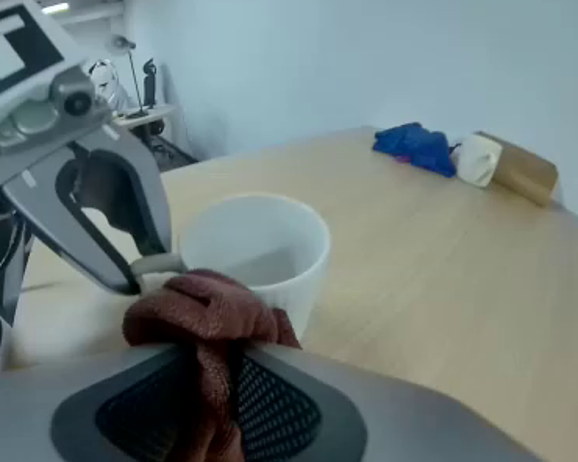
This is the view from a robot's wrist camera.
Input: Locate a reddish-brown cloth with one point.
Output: (202, 325)
